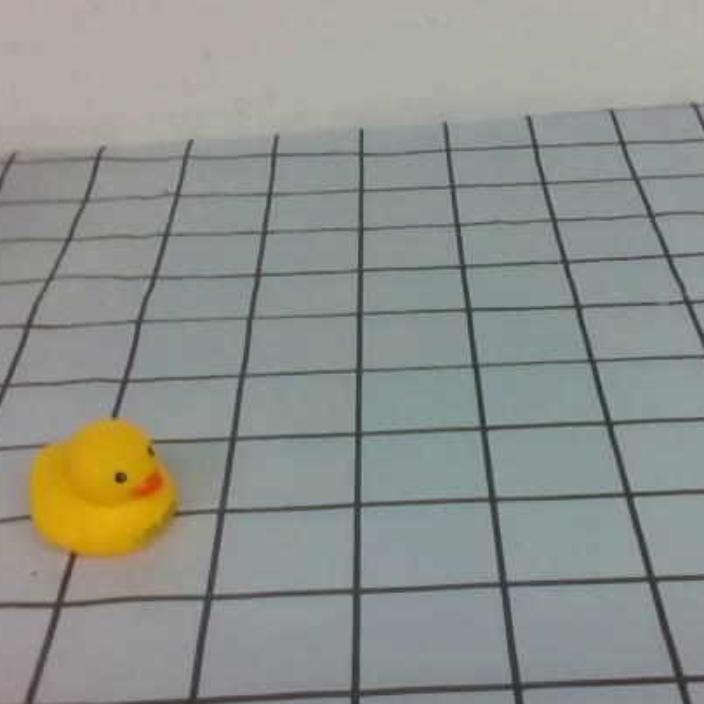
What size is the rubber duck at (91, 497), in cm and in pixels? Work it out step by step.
True span: about 4.4 cm
Opposite edges: (37, 527), (158, 462)
Span in pixels = sqrt((158 - 37)^2 + (527 - 462)^2) = 137 px
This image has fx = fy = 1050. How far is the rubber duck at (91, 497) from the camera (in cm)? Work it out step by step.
Distance = focal length * true span / span in pixels = 1050 * 4.4 / 137 = 33.7 cm
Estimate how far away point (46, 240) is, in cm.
47.3
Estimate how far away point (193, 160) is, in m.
0.527
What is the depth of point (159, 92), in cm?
52.7
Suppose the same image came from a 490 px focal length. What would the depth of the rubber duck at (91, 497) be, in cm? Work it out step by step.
Distance = focal length * true span / span in pixels = 490 * 4.4 / 137 = 15.7 cm
